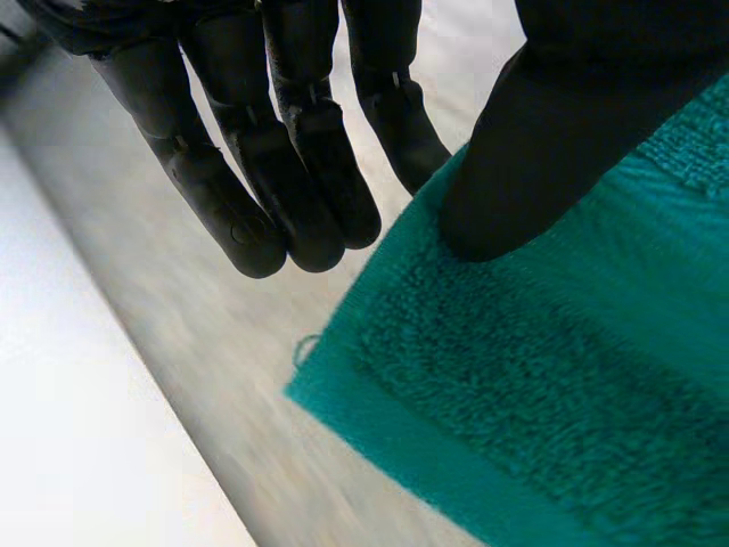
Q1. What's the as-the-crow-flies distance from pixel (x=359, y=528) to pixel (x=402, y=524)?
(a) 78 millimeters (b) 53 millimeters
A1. b

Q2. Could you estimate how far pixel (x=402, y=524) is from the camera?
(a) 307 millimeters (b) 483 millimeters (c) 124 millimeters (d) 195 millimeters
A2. b

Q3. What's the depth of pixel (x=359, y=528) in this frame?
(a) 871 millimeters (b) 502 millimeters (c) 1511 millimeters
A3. b

